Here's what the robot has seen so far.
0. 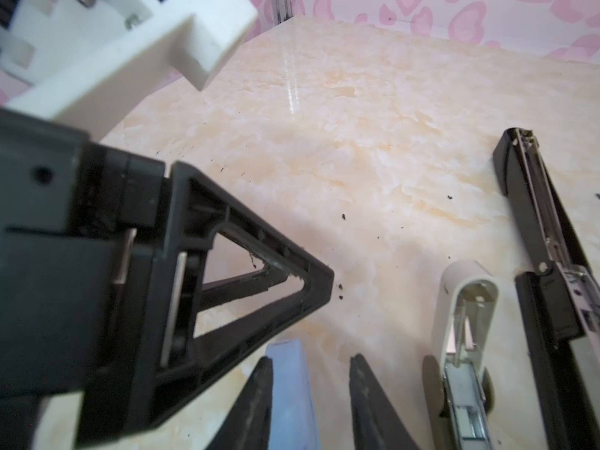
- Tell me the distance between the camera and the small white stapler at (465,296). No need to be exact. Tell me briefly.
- Somewhere near 12cm.
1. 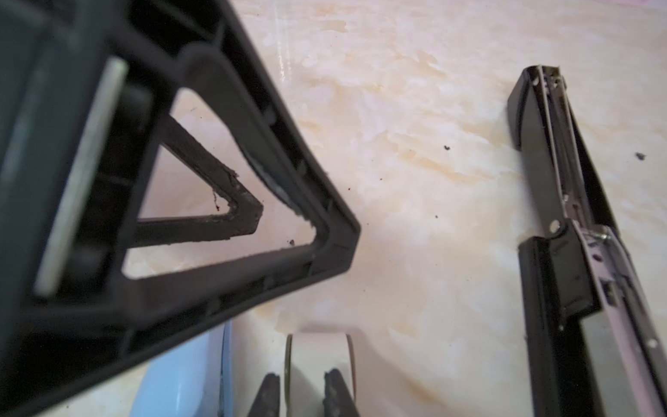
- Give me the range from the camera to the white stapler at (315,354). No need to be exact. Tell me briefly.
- 10cm from the camera.
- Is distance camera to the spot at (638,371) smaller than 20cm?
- yes
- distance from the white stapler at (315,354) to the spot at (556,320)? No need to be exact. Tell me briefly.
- Somewhere around 11cm.
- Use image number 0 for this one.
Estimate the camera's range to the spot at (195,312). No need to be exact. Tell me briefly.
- Its depth is about 8cm.
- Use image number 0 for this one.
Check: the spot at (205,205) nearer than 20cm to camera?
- yes
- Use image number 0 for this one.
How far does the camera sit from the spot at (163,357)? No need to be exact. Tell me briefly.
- The camera is 7cm from the spot at (163,357).
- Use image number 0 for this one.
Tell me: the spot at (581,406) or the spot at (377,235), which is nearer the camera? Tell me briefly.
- The spot at (581,406) is in front.
